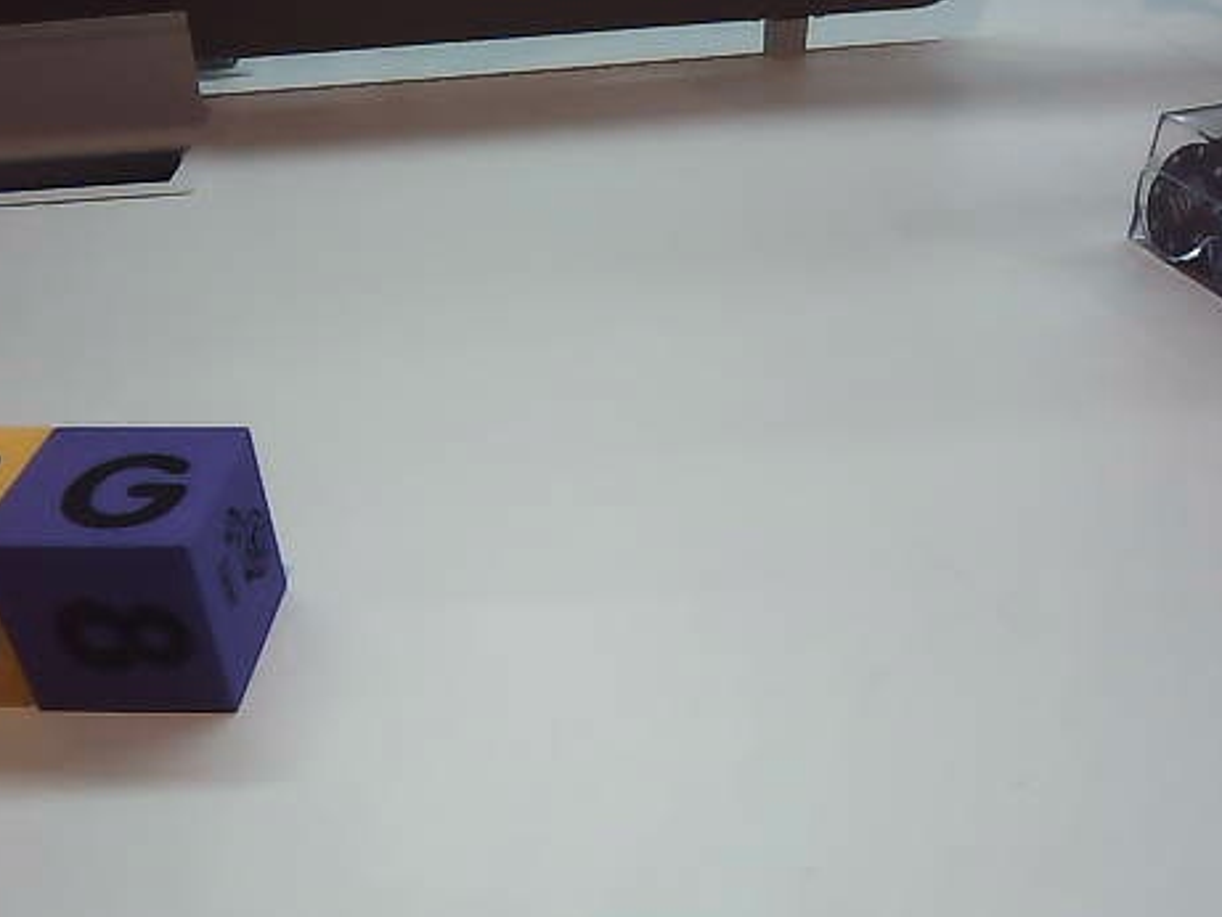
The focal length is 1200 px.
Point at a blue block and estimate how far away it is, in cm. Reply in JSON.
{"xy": [128, 555], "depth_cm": 26.6}
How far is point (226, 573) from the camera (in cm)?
28.8
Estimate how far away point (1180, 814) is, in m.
0.25
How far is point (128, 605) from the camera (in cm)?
27.6
